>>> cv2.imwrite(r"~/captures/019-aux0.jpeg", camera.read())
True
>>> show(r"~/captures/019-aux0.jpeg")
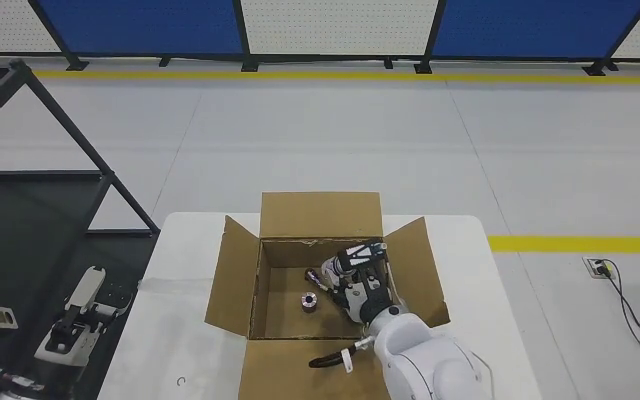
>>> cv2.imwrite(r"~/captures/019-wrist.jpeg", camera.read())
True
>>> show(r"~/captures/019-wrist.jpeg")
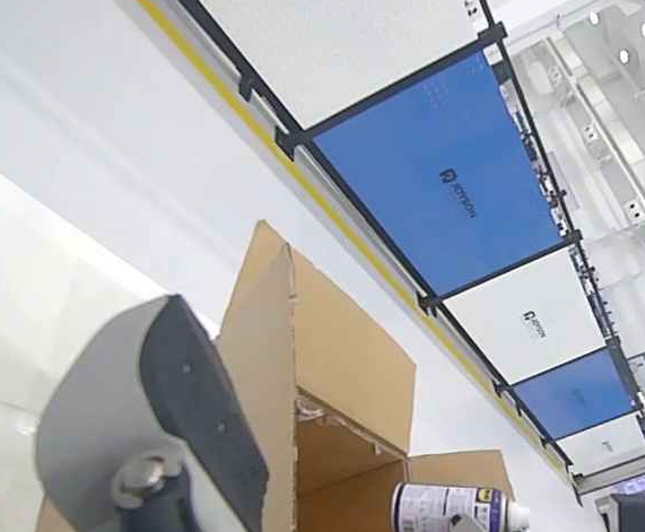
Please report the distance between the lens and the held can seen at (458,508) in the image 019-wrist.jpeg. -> 0.42 metres.
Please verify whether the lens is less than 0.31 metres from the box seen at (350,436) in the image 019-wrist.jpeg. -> no
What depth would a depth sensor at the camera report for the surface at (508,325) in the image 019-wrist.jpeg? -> Roughly 3.80 metres.
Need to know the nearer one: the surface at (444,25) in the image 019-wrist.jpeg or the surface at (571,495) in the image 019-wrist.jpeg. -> The surface at (444,25) in the image 019-wrist.jpeg, I think.
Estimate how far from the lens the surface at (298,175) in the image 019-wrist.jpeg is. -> It's about 2.81 metres away.
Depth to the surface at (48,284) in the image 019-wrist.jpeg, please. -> It's about 0.55 metres away.
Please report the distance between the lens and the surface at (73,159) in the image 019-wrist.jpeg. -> About 1.65 metres from the camera.
